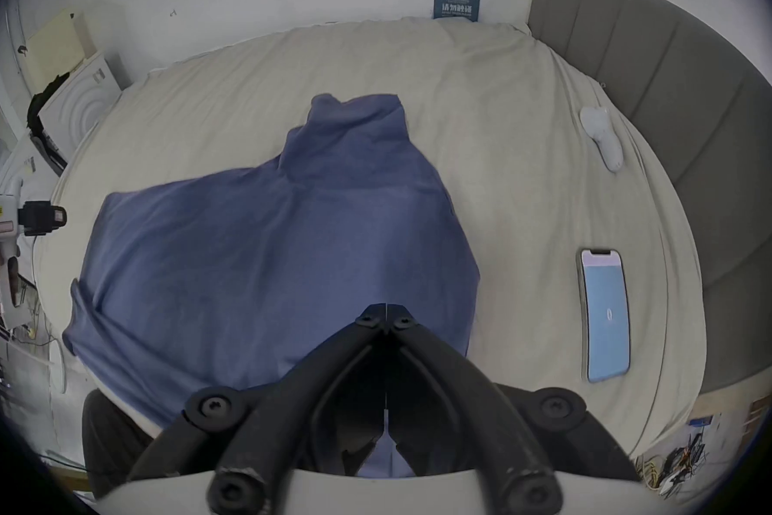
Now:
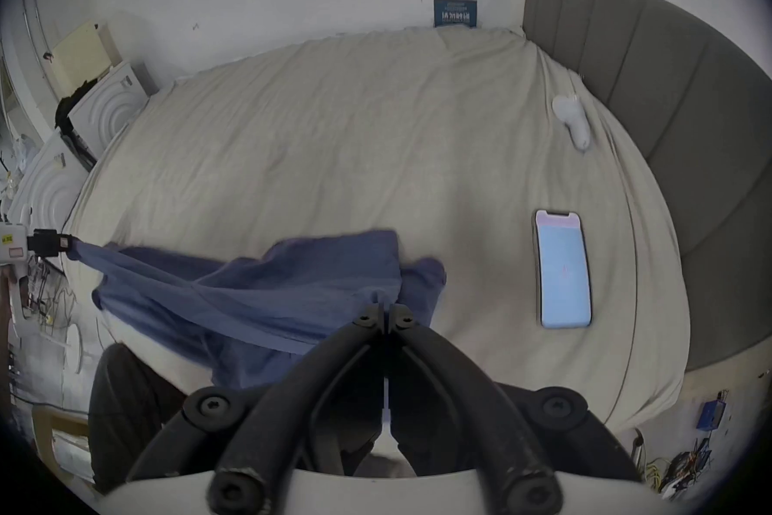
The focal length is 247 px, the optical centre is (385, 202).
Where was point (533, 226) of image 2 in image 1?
[579, 267]
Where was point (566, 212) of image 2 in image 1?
[608, 250]
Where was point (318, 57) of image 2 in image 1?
[307, 46]
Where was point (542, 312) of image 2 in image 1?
[588, 363]
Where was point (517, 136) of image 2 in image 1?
[552, 153]
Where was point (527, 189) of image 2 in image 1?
[570, 220]
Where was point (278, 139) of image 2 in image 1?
[261, 146]
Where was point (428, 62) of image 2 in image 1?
[438, 57]
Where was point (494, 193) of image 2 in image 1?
[537, 227]
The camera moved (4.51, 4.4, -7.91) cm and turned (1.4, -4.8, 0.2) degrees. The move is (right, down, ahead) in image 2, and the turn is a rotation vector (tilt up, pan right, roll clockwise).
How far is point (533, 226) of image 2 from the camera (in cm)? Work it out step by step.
In image 1: (579, 267)
Lens distortion: too large to triangulate
Depth ≈ 26.5 cm
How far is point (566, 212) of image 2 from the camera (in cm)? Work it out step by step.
In image 1: (608, 250)
Lens distortion: too large to triangulate
Depth ≈ 26.4 cm
